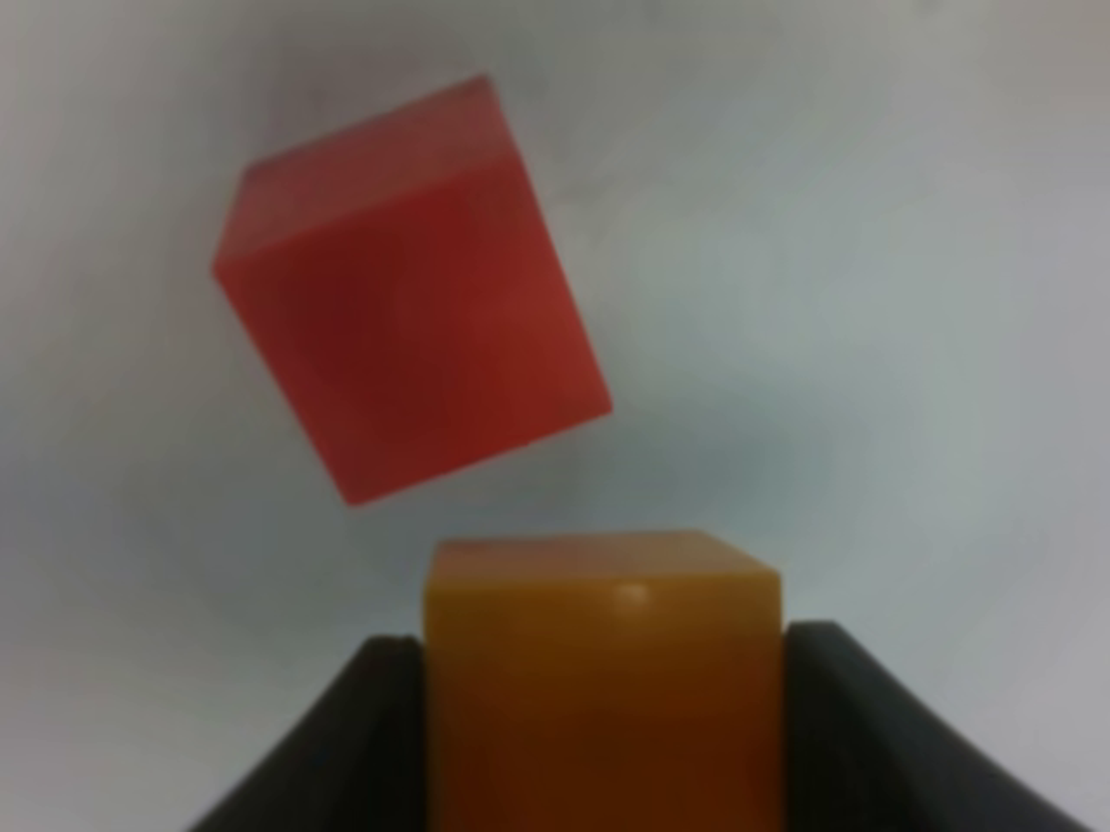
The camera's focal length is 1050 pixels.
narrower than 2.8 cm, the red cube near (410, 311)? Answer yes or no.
No
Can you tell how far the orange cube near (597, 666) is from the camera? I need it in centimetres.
About 11.7 cm
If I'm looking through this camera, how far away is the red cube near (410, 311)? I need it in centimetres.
About 13.4 cm
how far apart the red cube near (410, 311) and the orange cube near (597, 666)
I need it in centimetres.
About 5.0 cm
